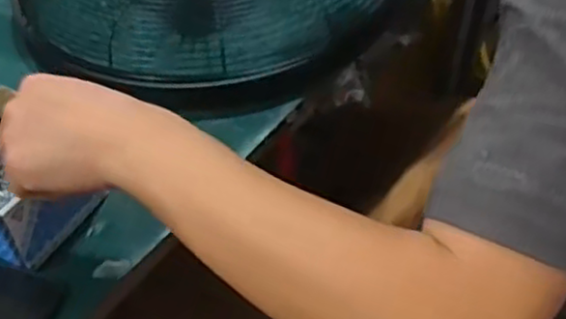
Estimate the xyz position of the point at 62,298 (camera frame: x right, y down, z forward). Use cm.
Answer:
(-17.0, 10.7, 52.0)

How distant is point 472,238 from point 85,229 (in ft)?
1.085

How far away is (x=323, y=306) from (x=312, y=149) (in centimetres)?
127.2

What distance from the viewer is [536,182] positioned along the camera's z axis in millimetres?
373

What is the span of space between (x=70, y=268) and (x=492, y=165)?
0.334 metres

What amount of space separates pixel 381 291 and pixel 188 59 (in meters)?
0.457

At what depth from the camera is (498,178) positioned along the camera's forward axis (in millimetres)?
378

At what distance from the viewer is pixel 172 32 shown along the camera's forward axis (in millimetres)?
767

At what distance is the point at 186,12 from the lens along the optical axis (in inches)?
30.68

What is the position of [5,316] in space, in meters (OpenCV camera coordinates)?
(-0.214, 0.121, 0.517)

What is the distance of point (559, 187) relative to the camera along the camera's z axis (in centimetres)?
37.2

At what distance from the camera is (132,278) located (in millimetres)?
560

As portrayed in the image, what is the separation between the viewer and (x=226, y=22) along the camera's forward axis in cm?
80.6

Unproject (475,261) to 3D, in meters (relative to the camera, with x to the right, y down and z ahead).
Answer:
(0.101, 0.054, 0.375)

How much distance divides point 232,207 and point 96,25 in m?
0.480

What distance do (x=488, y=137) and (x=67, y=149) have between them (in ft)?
0.827

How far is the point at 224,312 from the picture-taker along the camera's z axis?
136.7 centimetres

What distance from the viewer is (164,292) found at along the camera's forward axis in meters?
1.291
